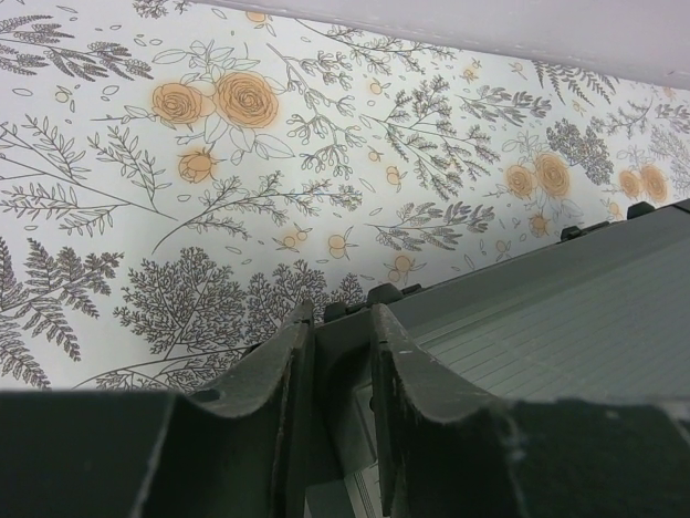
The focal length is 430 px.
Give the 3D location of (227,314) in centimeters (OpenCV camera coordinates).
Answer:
(-6.3, 3.0, 23.3)

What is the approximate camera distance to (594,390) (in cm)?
18.5

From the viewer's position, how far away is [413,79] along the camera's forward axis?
33.0cm

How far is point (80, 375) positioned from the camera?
0.20 meters

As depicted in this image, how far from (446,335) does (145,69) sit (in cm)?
22.1

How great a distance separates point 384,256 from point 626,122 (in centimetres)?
33.6

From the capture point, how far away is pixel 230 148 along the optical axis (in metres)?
0.26

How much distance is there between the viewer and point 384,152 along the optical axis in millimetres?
301

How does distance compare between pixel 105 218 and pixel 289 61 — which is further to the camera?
pixel 289 61

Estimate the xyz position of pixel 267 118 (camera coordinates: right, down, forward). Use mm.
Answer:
(-49, -87, 271)

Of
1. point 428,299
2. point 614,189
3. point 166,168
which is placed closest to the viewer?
point 428,299

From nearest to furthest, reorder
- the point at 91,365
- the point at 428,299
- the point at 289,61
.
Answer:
the point at 428,299
the point at 91,365
the point at 289,61

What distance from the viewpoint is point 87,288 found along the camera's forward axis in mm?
209

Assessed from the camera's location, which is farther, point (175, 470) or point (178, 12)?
point (178, 12)

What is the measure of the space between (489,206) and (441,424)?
0.31 meters

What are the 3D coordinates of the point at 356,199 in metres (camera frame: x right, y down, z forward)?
(0.008, -0.039, 0.283)

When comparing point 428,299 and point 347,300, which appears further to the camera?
point 347,300

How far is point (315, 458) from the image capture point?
139 mm

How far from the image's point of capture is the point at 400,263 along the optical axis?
0.935 feet

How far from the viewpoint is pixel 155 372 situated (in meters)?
0.21

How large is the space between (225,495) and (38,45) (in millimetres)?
270

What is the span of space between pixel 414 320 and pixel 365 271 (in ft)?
0.35
